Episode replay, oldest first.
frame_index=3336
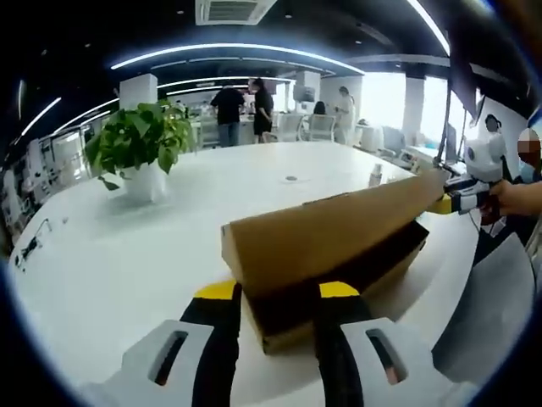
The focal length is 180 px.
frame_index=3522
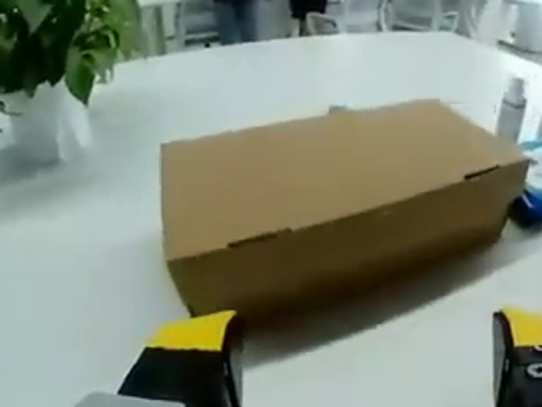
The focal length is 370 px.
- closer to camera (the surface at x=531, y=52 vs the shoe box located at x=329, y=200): shoe box located at x=329, y=200
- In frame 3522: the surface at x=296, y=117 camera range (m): 0.58
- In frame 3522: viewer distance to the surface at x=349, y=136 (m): 0.32
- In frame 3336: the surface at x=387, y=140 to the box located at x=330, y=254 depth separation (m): 2.30
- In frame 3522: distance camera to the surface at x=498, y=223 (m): 0.30
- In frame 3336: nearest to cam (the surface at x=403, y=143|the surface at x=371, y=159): surface at x=371, y=159
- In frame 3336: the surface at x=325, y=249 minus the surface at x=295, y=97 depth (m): -3.18
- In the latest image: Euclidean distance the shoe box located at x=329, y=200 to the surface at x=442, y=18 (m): 3.28
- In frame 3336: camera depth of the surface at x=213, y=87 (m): 5.00
